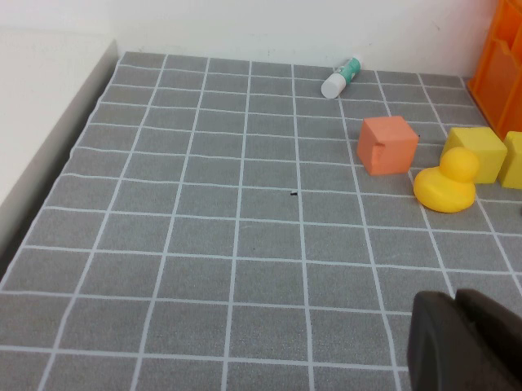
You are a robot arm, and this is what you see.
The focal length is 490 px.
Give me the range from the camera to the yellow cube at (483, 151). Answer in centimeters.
43.9 cm.
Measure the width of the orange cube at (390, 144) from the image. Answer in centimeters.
5.6 cm.
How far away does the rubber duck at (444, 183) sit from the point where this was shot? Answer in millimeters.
424 mm.
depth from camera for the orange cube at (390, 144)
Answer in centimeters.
45.5 cm.
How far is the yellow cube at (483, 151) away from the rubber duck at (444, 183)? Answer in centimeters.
5.2 cm.
